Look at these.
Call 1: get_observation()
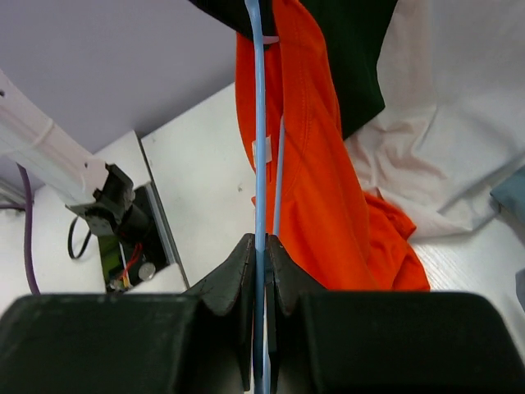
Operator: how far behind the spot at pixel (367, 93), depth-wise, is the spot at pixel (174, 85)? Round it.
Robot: Approximately 28 centimetres.
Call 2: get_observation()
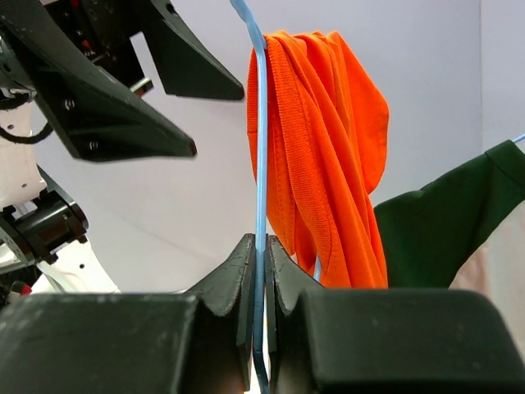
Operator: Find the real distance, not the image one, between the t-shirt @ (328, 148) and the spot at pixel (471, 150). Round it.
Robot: Approximately 76 centimetres.
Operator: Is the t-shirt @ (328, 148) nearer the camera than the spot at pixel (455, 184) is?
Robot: Yes.
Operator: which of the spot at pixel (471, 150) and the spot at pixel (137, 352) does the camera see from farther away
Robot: The spot at pixel (471, 150).
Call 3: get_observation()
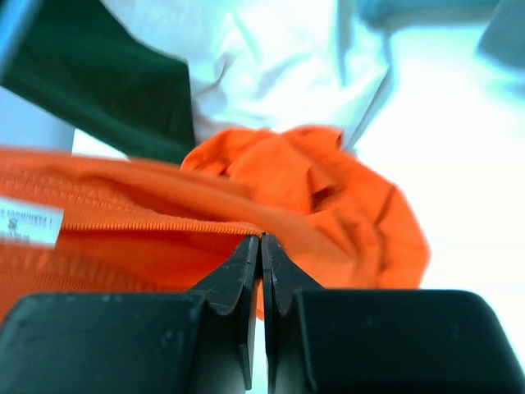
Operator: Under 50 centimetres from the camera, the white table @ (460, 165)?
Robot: Yes.
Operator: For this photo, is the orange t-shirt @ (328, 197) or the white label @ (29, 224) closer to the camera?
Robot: The white label.
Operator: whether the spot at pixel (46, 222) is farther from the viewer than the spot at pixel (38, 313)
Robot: Yes.
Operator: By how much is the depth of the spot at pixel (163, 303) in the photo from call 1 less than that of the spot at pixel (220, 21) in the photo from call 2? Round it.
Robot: 53 centimetres.
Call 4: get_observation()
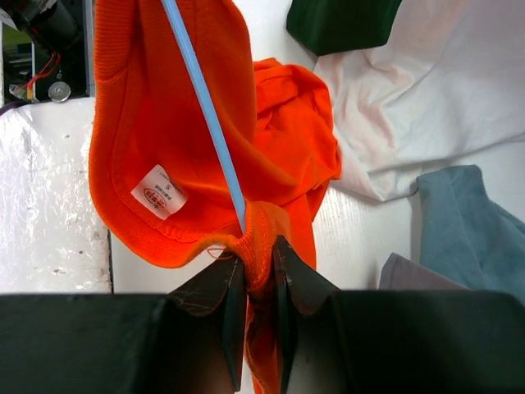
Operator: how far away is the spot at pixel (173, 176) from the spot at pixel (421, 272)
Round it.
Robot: Approximately 26 centimetres.
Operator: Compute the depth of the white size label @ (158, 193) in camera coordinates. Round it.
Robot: Approximately 17 centimetres.
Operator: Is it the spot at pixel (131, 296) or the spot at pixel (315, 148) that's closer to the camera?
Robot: The spot at pixel (131, 296).
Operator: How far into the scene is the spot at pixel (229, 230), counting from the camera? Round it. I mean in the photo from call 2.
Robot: Approximately 77 centimetres.
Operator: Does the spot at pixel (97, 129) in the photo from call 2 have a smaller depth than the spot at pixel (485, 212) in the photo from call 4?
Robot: Yes.
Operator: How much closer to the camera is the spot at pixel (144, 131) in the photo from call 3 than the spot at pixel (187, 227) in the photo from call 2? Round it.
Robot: 41 centimetres.
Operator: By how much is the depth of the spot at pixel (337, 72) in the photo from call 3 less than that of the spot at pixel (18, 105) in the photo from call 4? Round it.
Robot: 15 centimetres.
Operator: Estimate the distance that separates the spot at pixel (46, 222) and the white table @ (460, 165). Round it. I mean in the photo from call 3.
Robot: Approximately 28 centimetres.
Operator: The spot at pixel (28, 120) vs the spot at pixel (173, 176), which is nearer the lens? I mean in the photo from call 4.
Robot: The spot at pixel (173, 176).
